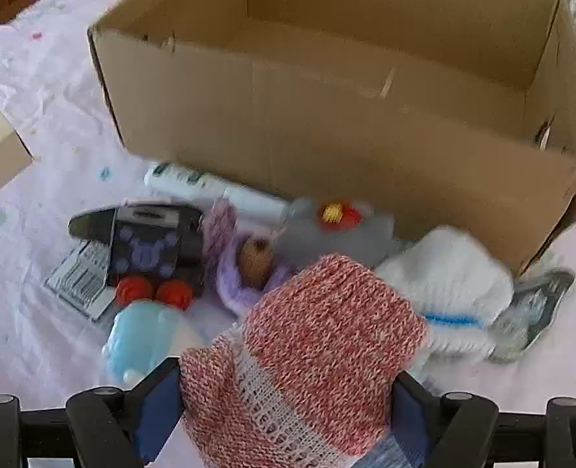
> Tell me the distance from the viewpoint to the red knitted sock seen at (311, 386). Measure in centimetres. Answer in a sentence.
The photo places the red knitted sock seen at (311, 386) at a depth of 11.5 centimetres.
> Measure how much further back the spot at pixel (434, 104) is relative to the spot at pixel (447, 217). Measure in centimetres. Answer in a sentence.
The extra depth of the spot at pixel (434, 104) over the spot at pixel (447, 217) is 11.8 centimetres.
> Please report the distance between the lens and the cardboard box seen at (353, 125). Measure in centimetres. Answer in a sentence.
The distance between the camera and the cardboard box seen at (353, 125) comes out to 23.7 centimetres.
> Let me know the depth of the spot at pixel (413, 284). Measure in centimetres. Answer in a sentence.
From where the picture was taken, the spot at pixel (413, 284) is about 22.9 centimetres away.
> distance camera the spot at pixel (234, 2)
Measure in centimetres. Answer in a sentence.
The distance between the camera and the spot at pixel (234, 2) comes out to 41.9 centimetres.
> Could you tell me how far apart the spot at pixel (447, 217) and the red knitted sock seen at (311, 386) really are in centimetres? Answer in a sentence.
A string stretched from the spot at pixel (447, 217) to the red knitted sock seen at (311, 386) would measure 17.6 centimetres.
> What's the distance between the cardboard box seen at (353, 125) and the spot at pixel (374, 151) in centimetres? Answer in a sentence.
From the cardboard box seen at (353, 125) to the spot at pixel (374, 151) it is 1.8 centimetres.
